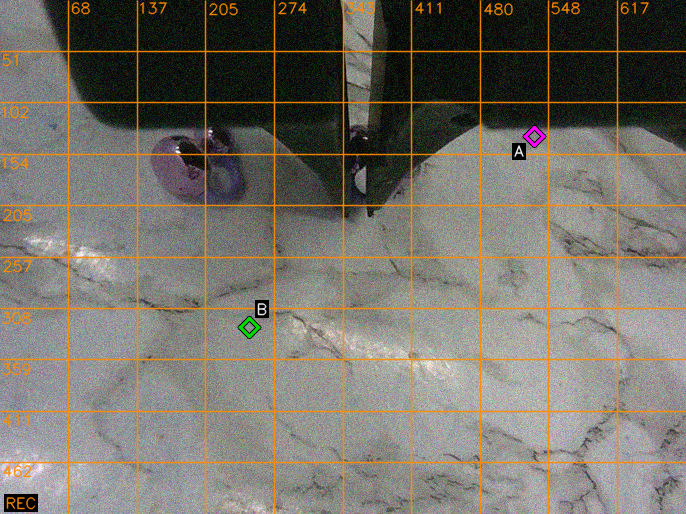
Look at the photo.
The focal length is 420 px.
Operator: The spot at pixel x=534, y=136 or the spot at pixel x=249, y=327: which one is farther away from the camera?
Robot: The spot at pixel x=534, y=136.
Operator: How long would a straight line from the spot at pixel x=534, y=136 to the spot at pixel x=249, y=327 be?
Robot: 17.3cm.
